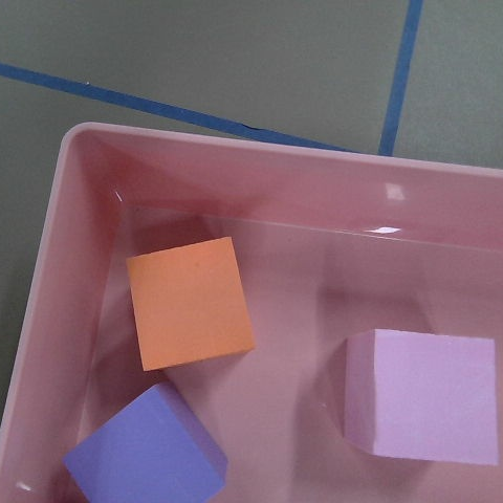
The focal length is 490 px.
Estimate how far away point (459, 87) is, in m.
0.352
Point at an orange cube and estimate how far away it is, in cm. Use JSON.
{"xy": [191, 314], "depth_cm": 26.8}
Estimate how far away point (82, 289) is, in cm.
29.2
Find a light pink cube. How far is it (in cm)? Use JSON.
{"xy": [419, 400], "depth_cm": 25.1}
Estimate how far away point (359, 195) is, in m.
0.278
